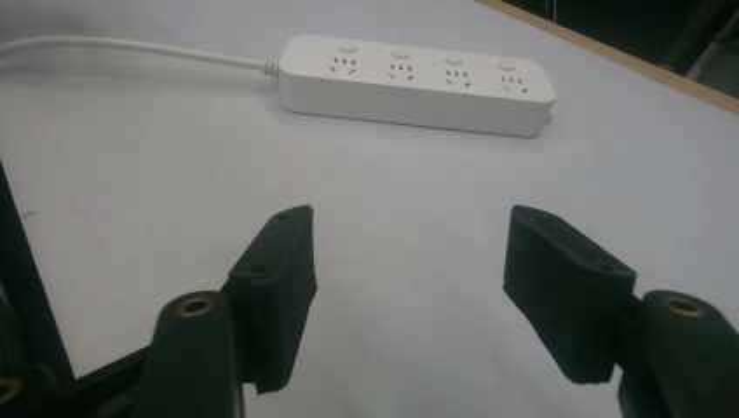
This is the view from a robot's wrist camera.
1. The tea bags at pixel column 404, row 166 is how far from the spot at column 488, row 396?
I can't find the tea bags in this picture.
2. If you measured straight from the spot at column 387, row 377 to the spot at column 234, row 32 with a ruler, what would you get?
about 34.6 cm
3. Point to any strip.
column 415, row 84
